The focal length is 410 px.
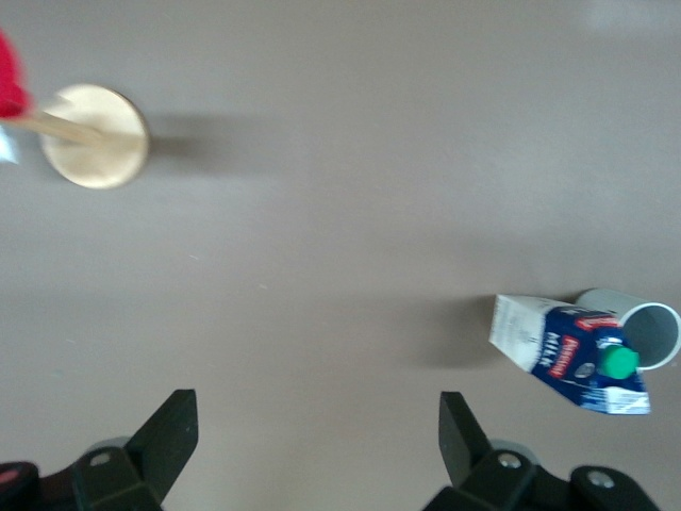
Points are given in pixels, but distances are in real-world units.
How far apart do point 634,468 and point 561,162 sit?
18.87 inches

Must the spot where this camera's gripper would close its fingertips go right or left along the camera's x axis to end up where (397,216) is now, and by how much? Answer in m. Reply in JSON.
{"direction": "right", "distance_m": 0.082}

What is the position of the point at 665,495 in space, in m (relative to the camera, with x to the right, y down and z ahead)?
(0.494, 0.362, 0.631)

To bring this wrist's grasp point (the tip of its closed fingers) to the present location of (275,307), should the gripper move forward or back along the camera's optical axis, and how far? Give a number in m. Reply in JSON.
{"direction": "forward", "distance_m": 0.400}

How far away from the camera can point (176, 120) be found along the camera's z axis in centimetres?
52.6

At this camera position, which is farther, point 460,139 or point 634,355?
point 460,139

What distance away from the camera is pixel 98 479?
99mm

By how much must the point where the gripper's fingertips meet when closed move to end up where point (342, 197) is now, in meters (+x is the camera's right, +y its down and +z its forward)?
(0.008, -0.145, 0.384)

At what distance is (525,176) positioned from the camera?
55.4 centimetres

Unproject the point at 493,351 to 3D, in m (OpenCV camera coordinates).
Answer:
(0.213, 0.131, 0.587)

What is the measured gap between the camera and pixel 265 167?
0.539m

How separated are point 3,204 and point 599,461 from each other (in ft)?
3.004

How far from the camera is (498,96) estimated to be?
0.538 metres

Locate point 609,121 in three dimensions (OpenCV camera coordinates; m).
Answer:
(0.356, -0.185, 0.548)

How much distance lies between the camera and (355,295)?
1.860ft

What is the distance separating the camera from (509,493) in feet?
0.303

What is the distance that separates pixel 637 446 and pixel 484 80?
1.917ft

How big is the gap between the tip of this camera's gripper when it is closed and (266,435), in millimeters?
478

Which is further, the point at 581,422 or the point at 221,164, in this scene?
the point at 581,422

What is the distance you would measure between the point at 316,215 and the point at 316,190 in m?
0.034

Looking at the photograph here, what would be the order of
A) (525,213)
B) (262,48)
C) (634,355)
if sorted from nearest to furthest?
(634,355)
(262,48)
(525,213)

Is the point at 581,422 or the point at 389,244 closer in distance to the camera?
the point at 389,244

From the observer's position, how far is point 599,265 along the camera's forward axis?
0.575 meters

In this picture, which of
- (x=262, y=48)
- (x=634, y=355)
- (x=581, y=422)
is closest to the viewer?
(x=634, y=355)

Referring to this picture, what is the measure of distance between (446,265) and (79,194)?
49.6 centimetres

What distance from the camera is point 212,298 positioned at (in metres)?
0.560

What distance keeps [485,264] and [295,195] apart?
277 millimetres
